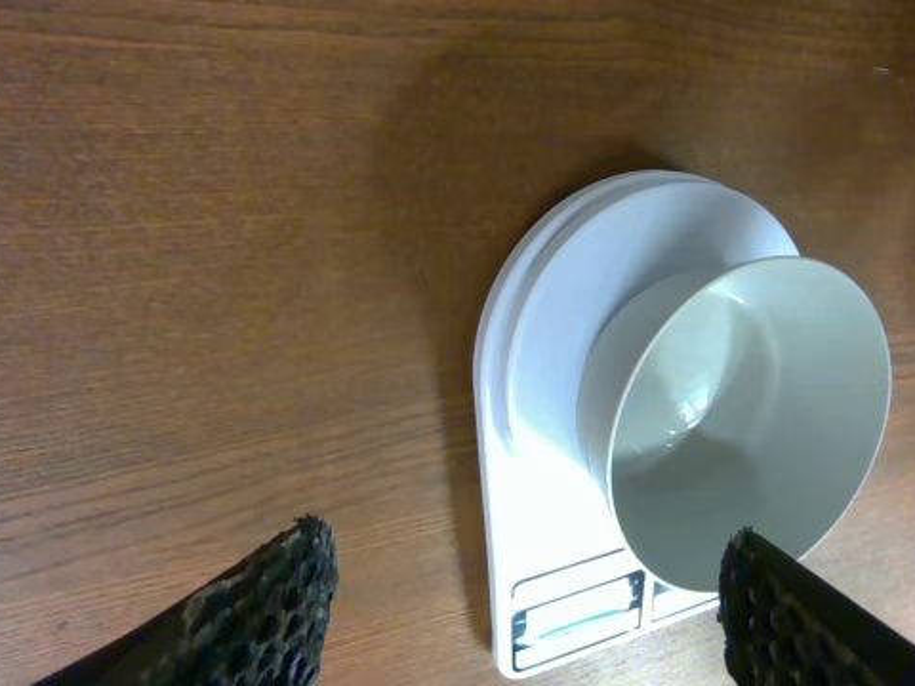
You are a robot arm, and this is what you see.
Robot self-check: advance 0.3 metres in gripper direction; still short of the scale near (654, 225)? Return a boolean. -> false
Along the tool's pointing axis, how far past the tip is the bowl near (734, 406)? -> 14.9 centimetres
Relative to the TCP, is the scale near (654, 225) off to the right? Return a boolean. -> true
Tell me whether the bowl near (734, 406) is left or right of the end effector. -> right
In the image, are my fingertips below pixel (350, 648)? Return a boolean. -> false
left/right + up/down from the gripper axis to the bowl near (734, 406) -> 8.2 centimetres right, then 6.5 centimetres down
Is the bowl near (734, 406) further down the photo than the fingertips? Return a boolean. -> false
